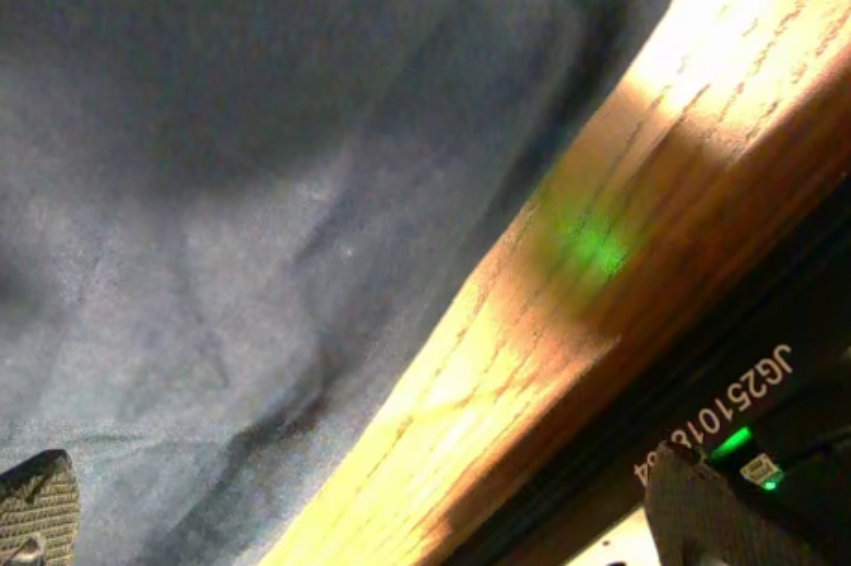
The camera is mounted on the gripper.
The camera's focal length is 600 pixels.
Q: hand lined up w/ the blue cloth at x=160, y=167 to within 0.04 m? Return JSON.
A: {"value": false}
